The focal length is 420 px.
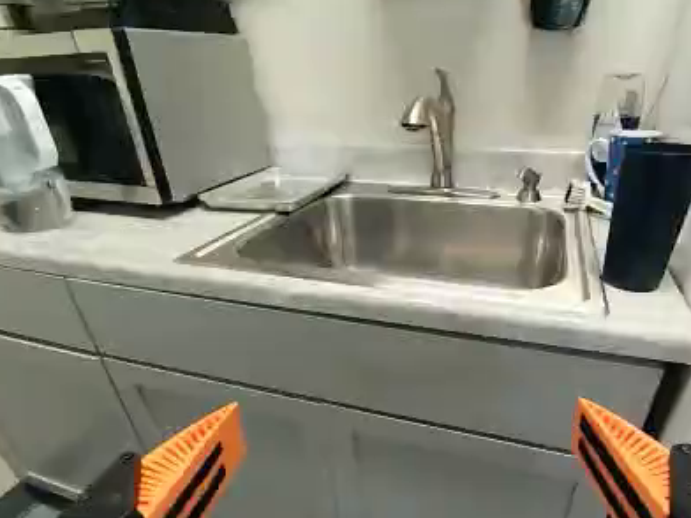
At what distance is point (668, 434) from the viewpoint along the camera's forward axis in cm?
43.1

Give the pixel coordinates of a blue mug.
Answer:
(617,150)

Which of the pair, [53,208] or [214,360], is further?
[53,208]

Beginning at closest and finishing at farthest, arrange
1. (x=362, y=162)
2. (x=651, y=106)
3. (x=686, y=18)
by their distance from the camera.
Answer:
1. (x=686, y=18)
2. (x=651, y=106)
3. (x=362, y=162)

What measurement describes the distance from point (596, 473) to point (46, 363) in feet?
3.43

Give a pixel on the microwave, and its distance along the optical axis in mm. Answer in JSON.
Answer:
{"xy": [106, 108], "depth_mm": 860}

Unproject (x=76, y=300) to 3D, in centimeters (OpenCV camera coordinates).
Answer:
(-45.3, 7.7, 77.8)

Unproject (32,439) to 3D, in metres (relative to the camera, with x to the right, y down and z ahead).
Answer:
(-0.782, 0.459, 1.107)

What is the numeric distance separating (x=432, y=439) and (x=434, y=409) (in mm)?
60

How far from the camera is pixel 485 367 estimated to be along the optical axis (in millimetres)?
527

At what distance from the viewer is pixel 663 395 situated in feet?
1.51

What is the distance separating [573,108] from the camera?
88.6cm

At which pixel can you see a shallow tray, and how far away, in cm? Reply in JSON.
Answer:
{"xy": [274, 187], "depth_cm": 105.3}

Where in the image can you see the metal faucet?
(439,131)

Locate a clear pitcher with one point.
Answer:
(6, 150)

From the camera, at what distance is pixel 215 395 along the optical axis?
755 millimetres

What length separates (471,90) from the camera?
0.96 meters

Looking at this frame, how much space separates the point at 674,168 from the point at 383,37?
74.4cm

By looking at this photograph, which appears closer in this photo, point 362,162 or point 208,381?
point 208,381

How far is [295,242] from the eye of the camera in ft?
2.89

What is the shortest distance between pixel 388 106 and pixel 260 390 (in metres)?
0.71

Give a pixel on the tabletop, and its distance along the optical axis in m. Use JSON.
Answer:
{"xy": [106, 240], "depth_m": 0.824}

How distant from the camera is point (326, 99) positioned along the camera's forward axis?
1.10 m
